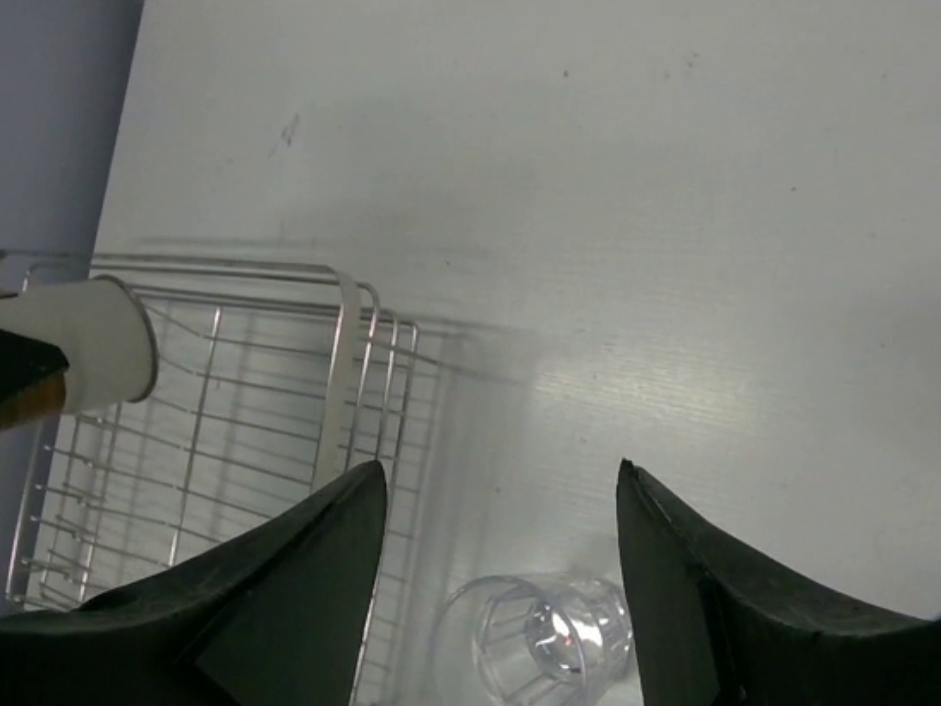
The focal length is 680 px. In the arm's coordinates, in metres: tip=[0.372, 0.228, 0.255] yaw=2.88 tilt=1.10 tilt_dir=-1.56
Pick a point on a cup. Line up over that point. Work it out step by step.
Cup: at (529, 648)
Where the gripper would land: (732, 492)
Error right in the picture ≈ -0.120 m
Error up in the picture ≈ -0.091 m
Picture right, in the arm's axes = (cos(yaw), sin(yaw)) = (cos(2.88), sin(2.88)) = (-0.966, 0.259)
Picture up, in the arm's axes = (-sin(yaw), cos(yaw)) = (-0.259, -0.966)
Move = error right × picture right + error up × picture up = -0.120 × (-0.966, 0.259) + (-0.091) × (-0.259, -0.966) = (0.139, 0.057) m
New position = tip + move = (0.372, 0.228) + (0.139, 0.057) = (0.511, 0.285) m
Distance to move = √(0.139² + 0.057²) = 0.150 m
Already lined up (within 0.02 m)? 0.150 ≥ 0.02, so no
